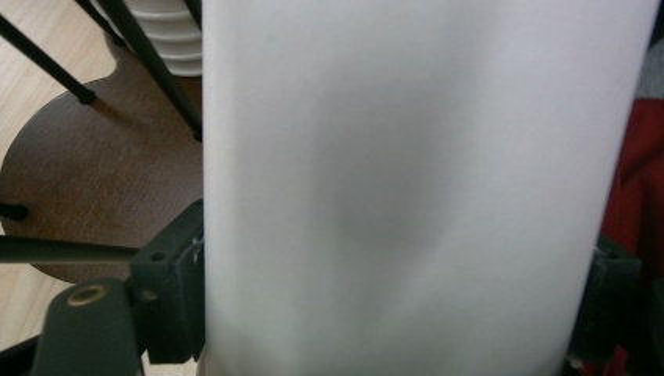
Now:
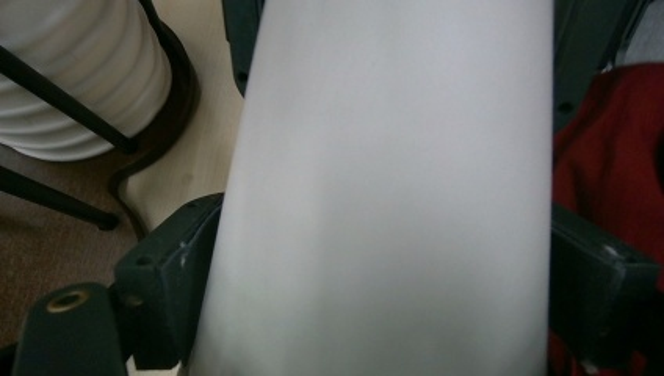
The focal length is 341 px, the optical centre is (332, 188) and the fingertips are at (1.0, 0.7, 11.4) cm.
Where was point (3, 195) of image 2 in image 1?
[125, 94]
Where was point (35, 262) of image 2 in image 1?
[140, 154]
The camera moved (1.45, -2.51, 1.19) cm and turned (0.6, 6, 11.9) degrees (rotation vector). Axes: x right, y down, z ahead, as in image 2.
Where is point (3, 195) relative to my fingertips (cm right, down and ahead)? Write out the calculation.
Match in image 1: (125, 94)
Lens distortion: small
Without the rotation = (125, 94) rotated by (-0.6, -6, -11.9) degrees = (57, 143)
Parallax in x = 57 - 3 = 54 px
Pixels from centre = 57 - 332 = -275 px
Depth = (focal length * move right - pixels from centre * move ahead) / parallax = (341 * 1.45 - (-275) * 1.19) / 54 = (494.45 - (-327.25)) / 54 = 821.7 / 54 = 15.2 cm
Right of the camera = (x - centre x) * depth / focal length = (3 - 332) * 15.2 / 341 = -14.7 cm
Down from the camera = (y - centre y) * depth / focal length = (195 - 188) * 15.2 / 341 = 0.3 cm
Offset = (right, down, depth) - fingertips = (-14.7, 0.3, 15.2) - (1.0, 0.7, 11.4) = (-15.7, -0.4, 3.8) cm
Between the fingers? no
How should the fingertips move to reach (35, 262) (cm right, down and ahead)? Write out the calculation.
Match in image 1: (140, 154)
Lens distortion: small
Without the rotation = (140, 154) rotated by (-0.6, -6, -11.9) degrees = (87, 202)
Parallax in y = 202 - 262 = -60 px
Pixels from centre = 202 - 188 = 14 px
Depth = (focal length * move down - pixels from centre * move ahead) / parallax = (341 * (-2.51) - 14 * 1.19) / (-60) = (-855.91 - 16.66) / (-60) = -872.57 / (-60) = 14.5 cm
Right of the camera ~ -12.8 cm
Down from the camera ~ 3.2 cm
Offset = (right, down, depth) - fingertips = (-12.8, 3.2, 14.5) - (1.0, 0.7, 11.4) = (-13.8, 2.5, 3.1) cm
Between the fingers? no
